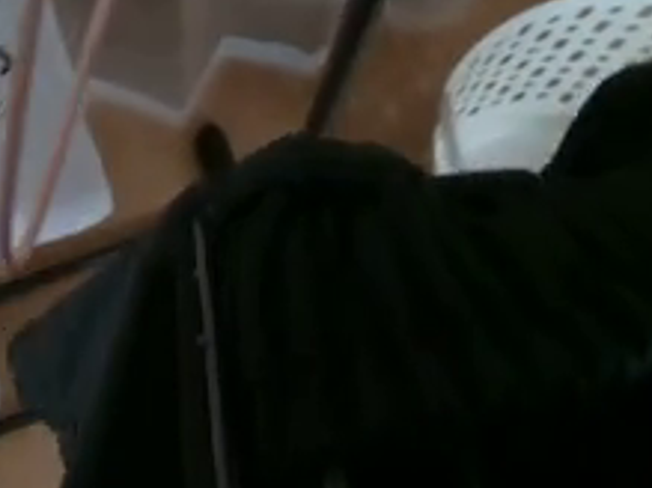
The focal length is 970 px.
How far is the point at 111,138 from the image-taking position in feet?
4.240

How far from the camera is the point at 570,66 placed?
1240 millimetres

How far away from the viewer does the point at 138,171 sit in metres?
1.285

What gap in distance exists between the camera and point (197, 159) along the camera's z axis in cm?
129.4

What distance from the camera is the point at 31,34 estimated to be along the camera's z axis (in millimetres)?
600

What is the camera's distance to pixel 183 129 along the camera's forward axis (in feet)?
4.300

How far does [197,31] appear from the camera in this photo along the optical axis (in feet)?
3.758

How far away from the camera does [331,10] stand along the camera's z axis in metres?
1.253

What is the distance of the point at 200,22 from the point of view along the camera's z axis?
44.06 inches
